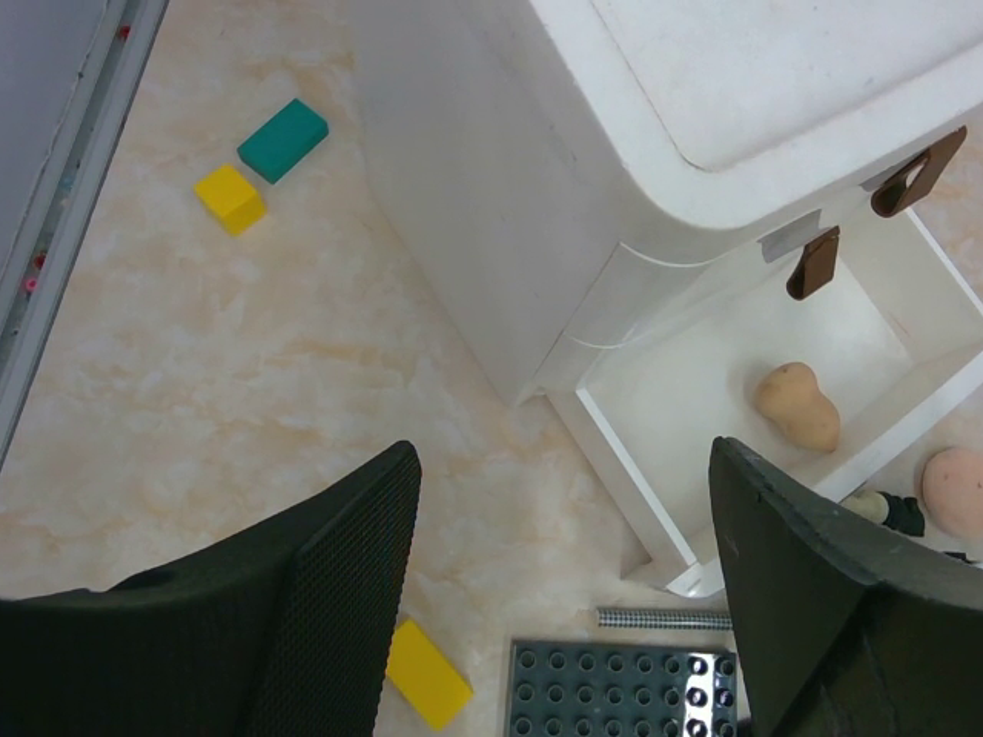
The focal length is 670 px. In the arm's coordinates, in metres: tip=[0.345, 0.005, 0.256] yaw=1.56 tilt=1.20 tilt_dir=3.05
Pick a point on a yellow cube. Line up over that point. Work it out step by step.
Yellow cube: at (229, 195)
Where the gripper would land: (480, 535)
Error right in the picture ≈ -0.150 m
Error up in the picture ≈ 0.180 m
Picture right, in the arm's axes = (cos(yaw), sin(yaw)) = (cos(1.56), sin(1.56)) = (0.011, 1.000)
Picture up, in the arm's axes = (-sin(yaw), cos(yaw)) = (-1.000, 0.011)
Move = error right × picture right + error up × picture up = -0.150 × (0.011, 1.000) + 0.180 × (-1.000, 0.011) = (-0.182, -0.148) m
New position = tip + move = (0.345, 0.005) + (-0.182, -0.148) = (0.163, -0.143) m
Length of the move = √((-0.182)² + (-0.148)²) = 0.235 m
Lined up before the move (within 0.02 m)? 0.235 ≥ 0.02, so no
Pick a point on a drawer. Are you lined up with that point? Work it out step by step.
Drawer: at (899, 338)
Where the gripper would land: (480, 535)
Error right in the picture ≈ 0.277 m
Error up in the picture ≈ 0.133 m
Picture right, in the arm's axes = (cos(yaw), sin(yaw)) = (cos(1.56), sin(1.56)) = (0.011, 1.000)
Picture up, in the arm's axes = (-sin(yaw), cos(yaw)) = (-1.000, 0.011)
Move = error right × picture right + error up × picture up = 0.277 × (0.011, 1.000) + 0.133 × (-1.000, 0.011) = (-0.130, 0.278) m
New position = tip + move = (0.345, 0.005) + (-0.130, 0.278) = (0.215, 0.283) m
Length of the move = √((-0.130)² + 0.278²) = 0.307 m
Lined up (within 0.02 m)? 0.307 ≥ 0.02, so no
